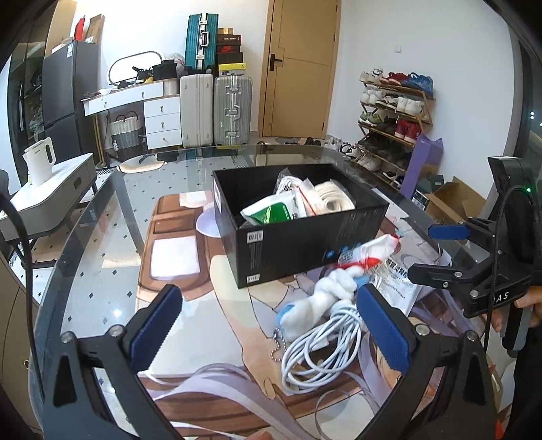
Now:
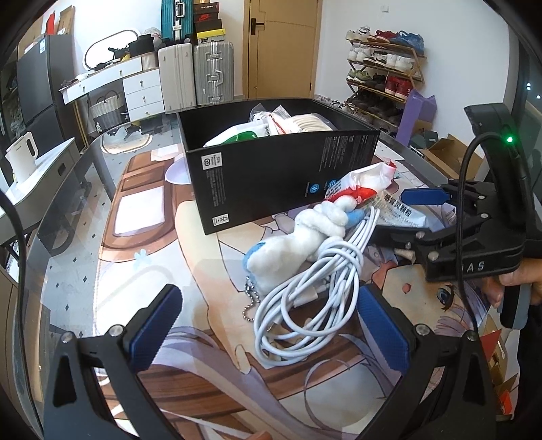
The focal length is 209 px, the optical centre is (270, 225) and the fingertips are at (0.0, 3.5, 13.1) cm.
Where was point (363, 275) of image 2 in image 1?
[364, 328]
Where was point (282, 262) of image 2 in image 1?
[305, 320]
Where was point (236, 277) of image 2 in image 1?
[265, 326]
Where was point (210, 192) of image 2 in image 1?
[249, 258]
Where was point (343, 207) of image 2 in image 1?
[353, 275]
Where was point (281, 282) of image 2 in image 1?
[303, 333]
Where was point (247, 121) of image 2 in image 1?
[275, 186]
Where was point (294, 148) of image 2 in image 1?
[319, 226]
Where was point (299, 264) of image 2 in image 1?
[317, 320]
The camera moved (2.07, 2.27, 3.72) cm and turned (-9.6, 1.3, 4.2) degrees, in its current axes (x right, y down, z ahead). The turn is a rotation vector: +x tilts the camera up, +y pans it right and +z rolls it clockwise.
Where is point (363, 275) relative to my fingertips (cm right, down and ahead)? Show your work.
Same point in image 1: (364, 328)
Lens distortion: too large to triangulate
Depth ≈ 14.4 cm
Right of the camera ≈ 7.1 cm
Down from the camera ≈ 3.9 cm
Offset = (right, down, depth) − fingertips = (7.1, 3.9, 14.4) − (0.0, 3.5, 13.1) = (7.1, 0.4, 1.3) cm
Between the fingers? no
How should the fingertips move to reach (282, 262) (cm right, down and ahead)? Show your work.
Same point in image 1: (305, 320)
Lens distortion: too large to triangulate
Depth ≈ 11.6 cm
Right of the camera = (x − centre x) × depth ÷ focal length = (282 − 270) × 11.6 ÷ 209 = 0.7 cm
Down from the camera = (y − centre y) × depth ÷ focal length = (262 − 225) × 11.6 ÷ 209 = 2.1 cm
Offset = (right, down, depth) − fingertips = (0.7, 2.1, 11.6) − (0.0, 3.5, 13.1) = (0.7, -1.4, -1.5) cm
Between the fingers? maybe
